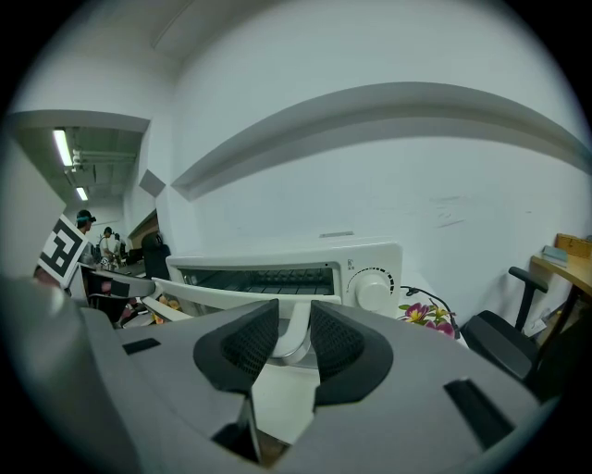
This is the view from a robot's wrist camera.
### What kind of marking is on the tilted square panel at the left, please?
A black-and-white square fiducial-style pattern

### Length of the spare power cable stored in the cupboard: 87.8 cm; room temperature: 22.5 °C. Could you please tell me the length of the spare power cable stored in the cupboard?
87.8 cm

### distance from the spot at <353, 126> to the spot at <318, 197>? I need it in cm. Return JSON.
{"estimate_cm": 35.2}

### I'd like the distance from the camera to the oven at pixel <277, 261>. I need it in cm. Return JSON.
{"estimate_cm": 16.5}

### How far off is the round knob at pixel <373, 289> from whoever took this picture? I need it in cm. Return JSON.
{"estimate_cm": 13.0}

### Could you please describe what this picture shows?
A wide-angle view past a gripper's dark, textured fingers shows a white toaster oven against a white wall, with an office chair to the right and people in the background on the left.

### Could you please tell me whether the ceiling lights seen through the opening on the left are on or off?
The ceiling lights are on.

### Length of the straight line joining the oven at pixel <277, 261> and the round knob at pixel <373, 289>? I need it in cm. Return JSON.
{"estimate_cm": 11.1}

